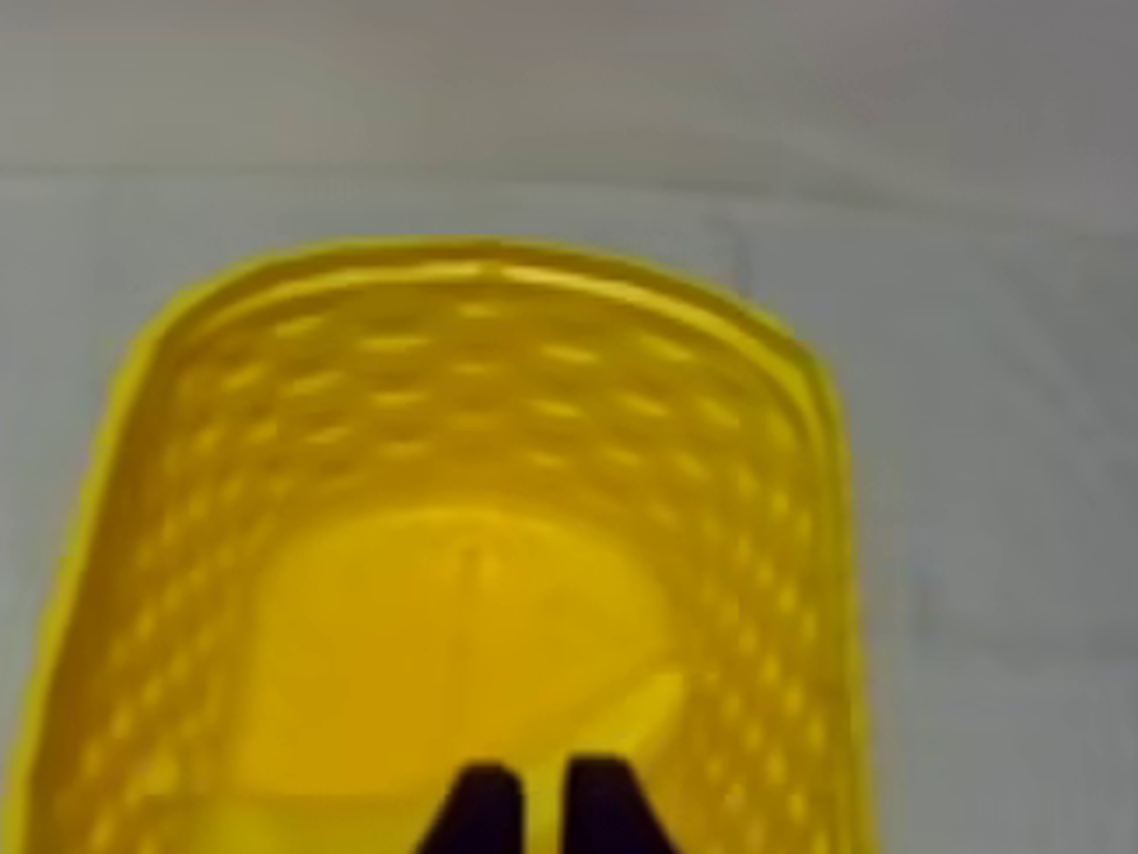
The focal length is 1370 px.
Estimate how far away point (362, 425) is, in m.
0.395
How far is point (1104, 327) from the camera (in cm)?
51.2
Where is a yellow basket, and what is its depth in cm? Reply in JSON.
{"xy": [463, 530], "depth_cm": 42.2}
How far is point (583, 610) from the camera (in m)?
0.413
